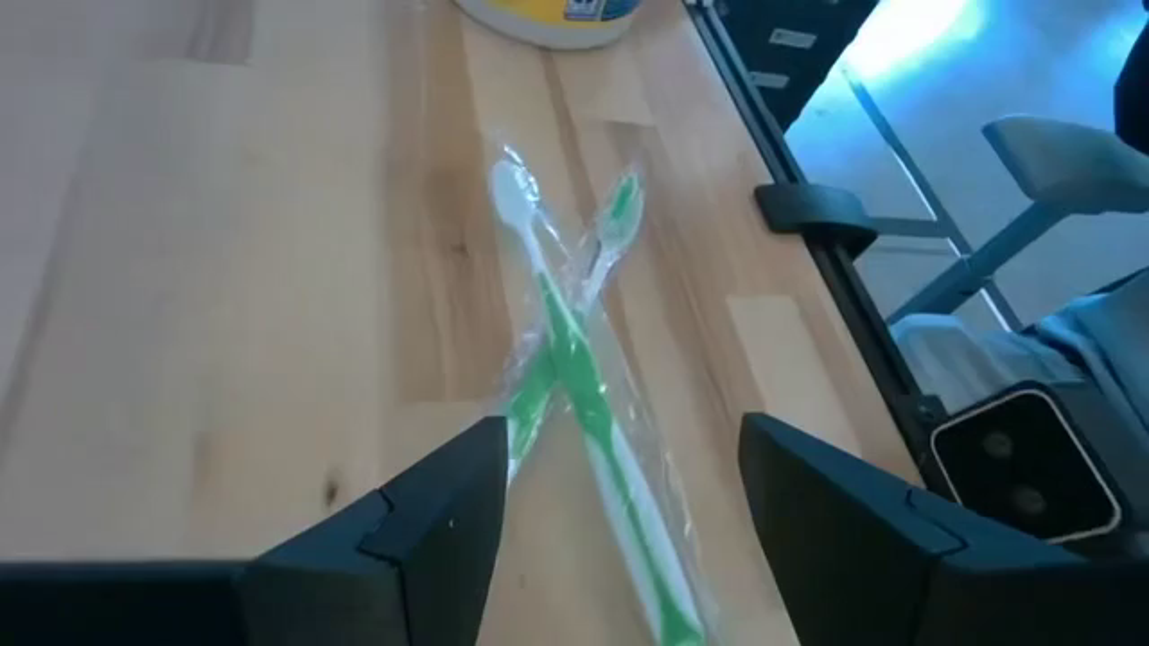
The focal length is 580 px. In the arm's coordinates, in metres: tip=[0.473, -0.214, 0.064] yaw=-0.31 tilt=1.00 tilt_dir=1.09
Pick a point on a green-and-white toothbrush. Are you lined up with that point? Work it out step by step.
Green-and-white toothbrush: pixel (623, 490)
Spot straight below the gripper: (552, 537)
Offset right in the picture ~ 0.020 m
Offset up in the picture ~ 0.015 m
Picture right, in the arm's axes = (cos(yaw), sin(yaw)) = (cos(-0.31), sin(-0.31)) = (0.952, -0.305)
Picture up, in the arm's axes = (-sin(yaw), cos(yaw)) = (0.305, 0.952)
Move = offset right * picture right + offset up * picture up = 0.020 * (0.952, -0.305) + 0.015 * (0.305, 0.952) = (0.024, 0.008) m
Goal = tip + move = (0.473, -0.214) + (0.024, 0.008) = (0.497, -0.206) m
Distance to move = sqrt(0.024**2 + 0.008**2) = 0.025 m
Lined up (within 0.02 m)? 0.025 >= 0.02, so no
